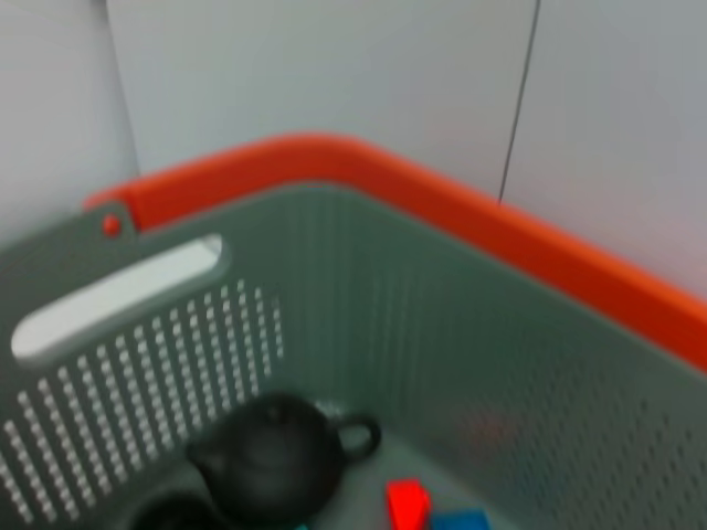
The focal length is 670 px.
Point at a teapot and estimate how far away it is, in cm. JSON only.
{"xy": [271, 464], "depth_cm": 36.7}
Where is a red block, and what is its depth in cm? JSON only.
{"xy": [407, 501], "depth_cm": 38.6}
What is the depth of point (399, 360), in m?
0.401
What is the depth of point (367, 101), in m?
0.394
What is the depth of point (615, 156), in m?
0.295
